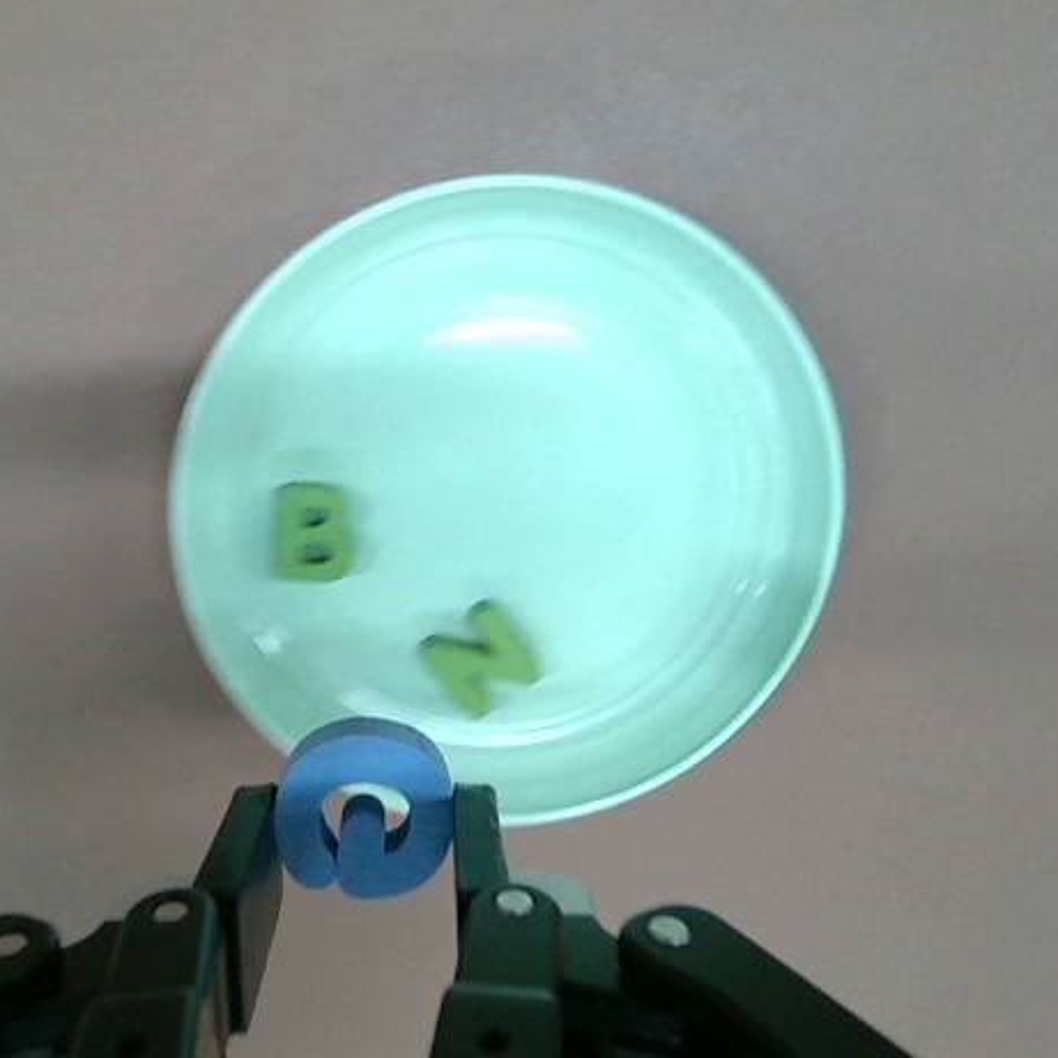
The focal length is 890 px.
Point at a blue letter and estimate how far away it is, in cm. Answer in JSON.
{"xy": [362, 810], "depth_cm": 14.9}
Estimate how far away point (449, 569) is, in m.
0.288
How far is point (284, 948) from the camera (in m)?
0.326
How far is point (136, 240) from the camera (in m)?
0.266
